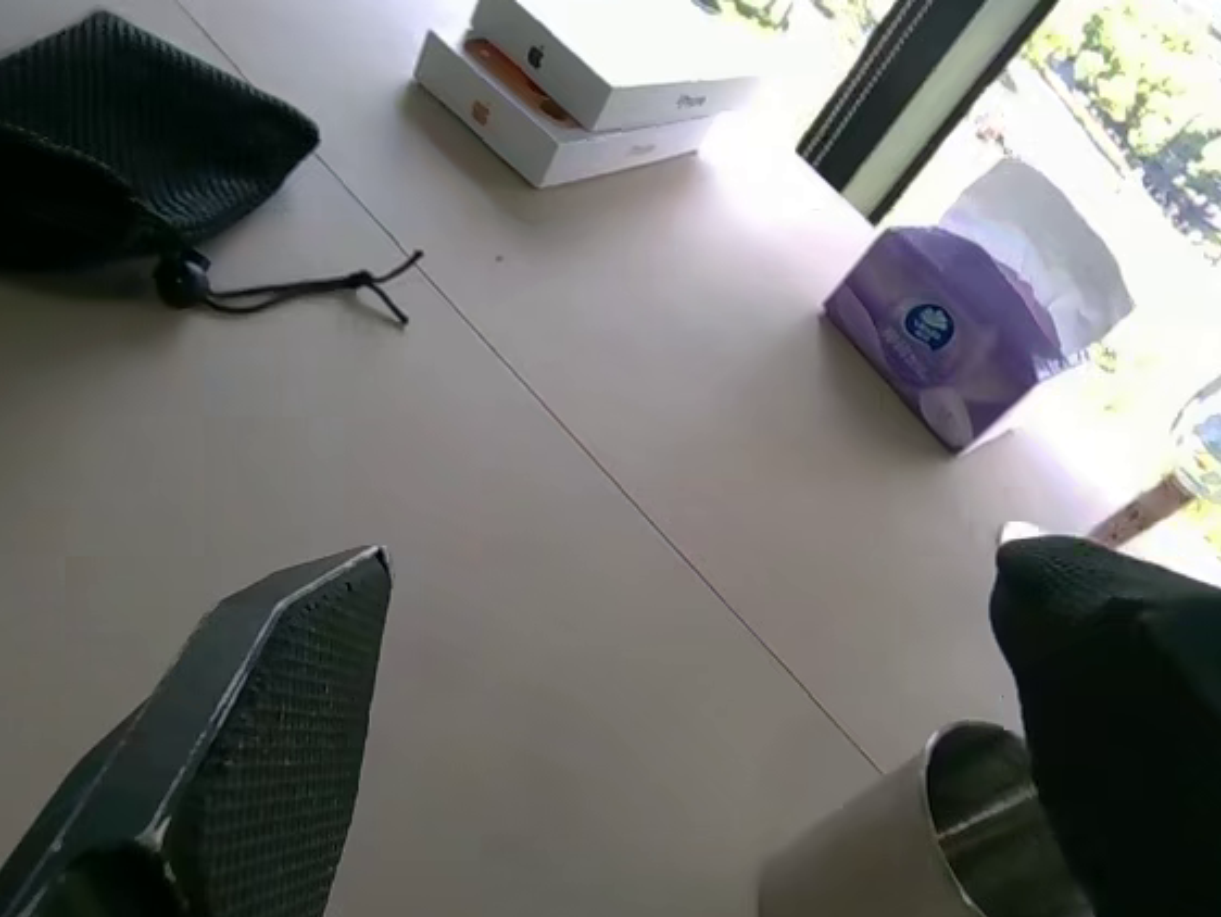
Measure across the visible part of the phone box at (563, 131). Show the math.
Physical size ≈ 13.5 cm
Edges: (421, 81), (652, 162)
Size in pixels = √((652 − 421)² + (162 − 81)²) = 245 px
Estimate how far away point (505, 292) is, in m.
0.36
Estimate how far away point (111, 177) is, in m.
0.25
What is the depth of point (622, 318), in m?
0.39
